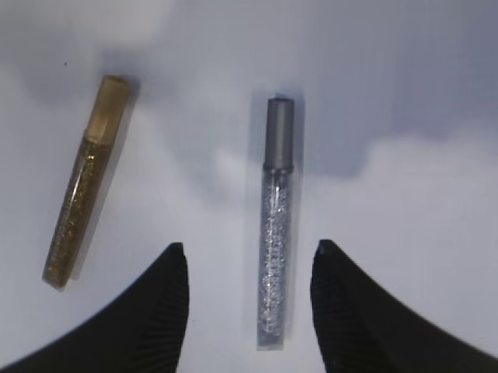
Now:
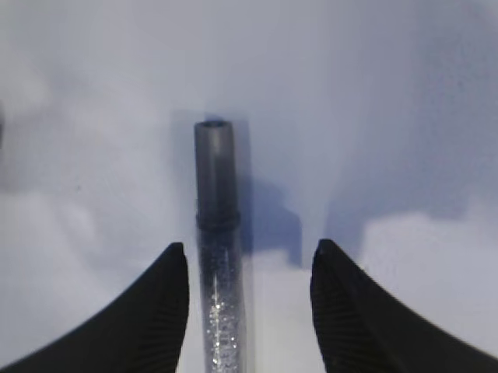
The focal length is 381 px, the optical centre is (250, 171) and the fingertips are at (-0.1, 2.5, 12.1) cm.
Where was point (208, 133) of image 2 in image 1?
[277, 105]
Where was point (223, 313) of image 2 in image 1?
[276, 235]
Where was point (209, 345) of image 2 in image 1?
[263, 259]
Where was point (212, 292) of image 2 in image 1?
[269, 217]
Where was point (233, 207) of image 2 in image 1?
[290, 159]
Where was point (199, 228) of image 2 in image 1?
[265, 171]
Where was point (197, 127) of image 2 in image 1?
[270, 100]
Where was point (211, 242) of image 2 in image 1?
[271, 183]
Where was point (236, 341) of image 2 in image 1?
[284, 257]
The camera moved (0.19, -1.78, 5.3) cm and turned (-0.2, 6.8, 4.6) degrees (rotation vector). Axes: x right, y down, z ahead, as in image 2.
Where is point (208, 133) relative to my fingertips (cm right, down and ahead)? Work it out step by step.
In image 1: (277, 105)
Lens distortion: small
Corrected for the turn = (277, 105) rotated by (0.2, -6.8, -4.6) degrees = (226, 104)
Shift in y = 104 - 133 = -29 px
Pixels from centre = 104 - 171 = -67 px
Depth = (focal length · move down - pixels from centre · move ahead) / shift = (381 · (-1.78) - (-67) · 5.3) / (-29) = (-678.18 - (-355.1)) / (-29) = -323.08 / (-29) = 11.1 cm
Right of the camera = (x - centre x) · depth / focal length = (208 - 250) · 11.1 / 381 = -1.2 cm
Down from the camera = (y - centre y) · depth / focal length = (133 - 171) · 11.1 / 381 = -1.1 cm
From the fingertips = (right, down, depth) - fingertips = (-1.2, -1.1, 11.1) - (-0.1, 2.5, 12.1) = (-1.1, -3.6, -1.0) cm
Would the fingertips close on that exact spot? no
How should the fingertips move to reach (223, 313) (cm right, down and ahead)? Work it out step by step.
In image 1: (276, 235)
Lens distortion: small
Corrected for the turn = (276, 235) rotated by (0.2, -6.8, -4.6) degrees = (236, 233)
Shift in y = 233 - 313 = -80 px
Pixels from centre = 233 - 171 = 62 px
Depth = (focal length · move down - pixels from centre · move ahead) / shift = (381 · (-1.78) - 62 · 5.3) / (-80) = (-678.18 - 328.6) / (-80) = -1006.78 / (-80) = 12.6 cm
Right of the camera = (x - centre x) · depth / focal length = (223 - 250) · 12.6 / 381 = -0.9 cm
Down from the camera = (y - centre y) · depth / focal length = (313 - 171) · 12.6 / 381 = 4.7 cm
From the fingertips = (right, down, depth) - fingertips = (-0.9, 4.7, 12.6) - (-0.1, 2.5, 12.1) = (-0.8, 2.2, 0.5) cm
Would the fingertips close on that exact spot? no
